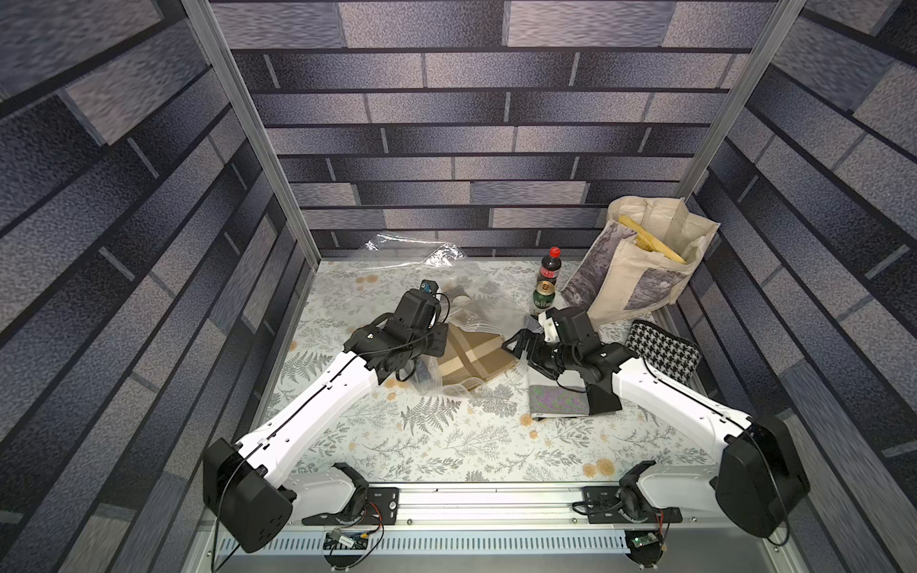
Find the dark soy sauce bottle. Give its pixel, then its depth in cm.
(550, 269), 108.1 cm
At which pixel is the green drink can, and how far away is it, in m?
(544, 293), 1.005 m
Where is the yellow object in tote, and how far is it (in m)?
(642, 238), 0.933 m
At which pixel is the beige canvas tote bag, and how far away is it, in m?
(650, 247), 0.921 m
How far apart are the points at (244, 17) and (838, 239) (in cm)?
123.7
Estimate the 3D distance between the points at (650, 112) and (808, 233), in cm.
45.0
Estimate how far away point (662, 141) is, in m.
0.95
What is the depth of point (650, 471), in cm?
64.8
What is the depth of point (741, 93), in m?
0.82
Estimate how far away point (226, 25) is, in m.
0.73
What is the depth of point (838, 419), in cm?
62.6
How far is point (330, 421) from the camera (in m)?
0.47
